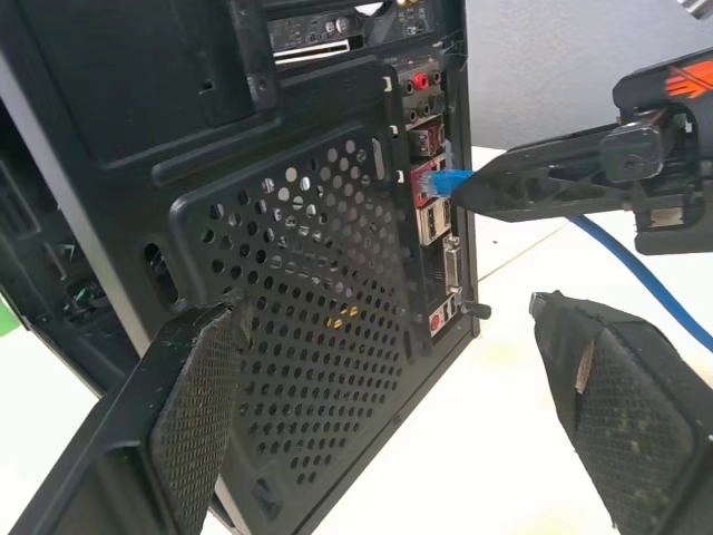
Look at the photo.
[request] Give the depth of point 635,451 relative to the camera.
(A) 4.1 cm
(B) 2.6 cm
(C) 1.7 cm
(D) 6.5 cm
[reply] D
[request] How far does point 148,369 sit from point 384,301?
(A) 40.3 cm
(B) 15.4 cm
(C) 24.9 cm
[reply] B
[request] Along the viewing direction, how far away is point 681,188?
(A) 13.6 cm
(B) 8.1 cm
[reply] A
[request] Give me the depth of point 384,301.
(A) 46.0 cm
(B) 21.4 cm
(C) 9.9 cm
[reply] B
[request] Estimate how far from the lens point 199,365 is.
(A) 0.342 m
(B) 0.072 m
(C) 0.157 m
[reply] B
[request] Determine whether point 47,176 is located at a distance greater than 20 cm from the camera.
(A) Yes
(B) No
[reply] B
